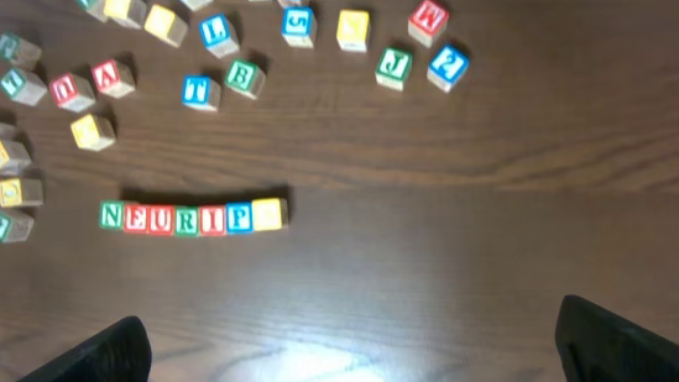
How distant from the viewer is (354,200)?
0.438 meters

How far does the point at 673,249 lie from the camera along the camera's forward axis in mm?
388

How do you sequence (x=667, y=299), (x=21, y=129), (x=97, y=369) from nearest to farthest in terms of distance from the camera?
(x=97, y=369) → (x=667, y=299) → (x=21, y=129)

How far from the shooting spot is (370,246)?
433mm

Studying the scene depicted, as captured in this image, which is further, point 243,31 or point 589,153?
point 243,31

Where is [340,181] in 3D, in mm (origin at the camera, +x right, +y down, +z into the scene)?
(2, -11, 441)

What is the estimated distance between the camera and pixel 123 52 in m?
0.489

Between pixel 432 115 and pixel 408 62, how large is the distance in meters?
0.062

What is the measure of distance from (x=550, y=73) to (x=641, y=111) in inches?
3.73

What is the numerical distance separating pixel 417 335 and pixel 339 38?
0.322 m

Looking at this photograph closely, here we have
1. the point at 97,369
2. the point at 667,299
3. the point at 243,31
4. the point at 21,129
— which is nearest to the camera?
the point at 97,369

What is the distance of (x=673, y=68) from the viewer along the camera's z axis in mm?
396

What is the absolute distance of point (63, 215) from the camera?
493 millimetres

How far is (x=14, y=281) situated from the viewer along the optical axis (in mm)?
500

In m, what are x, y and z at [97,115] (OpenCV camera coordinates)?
(-0.298, -0.093, 0.491)

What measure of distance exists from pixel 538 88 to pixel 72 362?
0.449 meters

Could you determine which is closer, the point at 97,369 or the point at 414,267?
the point at 97,369

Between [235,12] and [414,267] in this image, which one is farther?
[235,12]

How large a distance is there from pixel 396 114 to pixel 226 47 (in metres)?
0.205

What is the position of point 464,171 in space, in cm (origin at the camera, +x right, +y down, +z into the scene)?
(13.1, -2.1, 42.2)

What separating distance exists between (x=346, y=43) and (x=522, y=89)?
190 millimetres

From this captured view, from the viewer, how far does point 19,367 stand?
494 mm

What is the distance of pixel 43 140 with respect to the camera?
50.1cm
